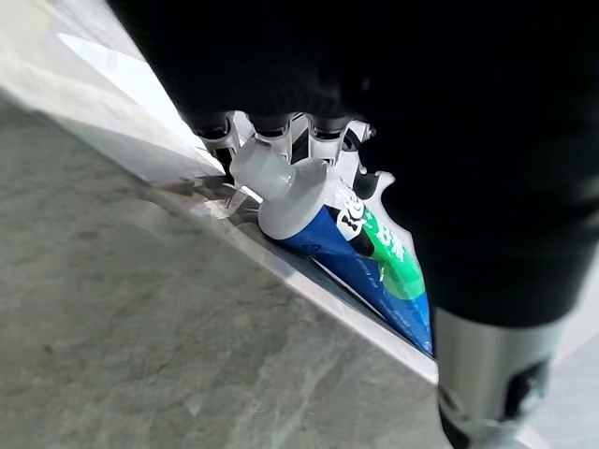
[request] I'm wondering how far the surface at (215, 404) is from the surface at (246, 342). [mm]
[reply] 35 mm
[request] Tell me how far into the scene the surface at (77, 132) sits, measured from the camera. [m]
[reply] 0.107 m
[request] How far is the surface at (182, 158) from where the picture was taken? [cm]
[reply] 15.7 cm
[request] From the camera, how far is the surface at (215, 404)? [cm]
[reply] 14.9 cm
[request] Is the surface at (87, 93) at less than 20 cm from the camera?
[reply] yes
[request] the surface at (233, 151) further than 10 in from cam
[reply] no
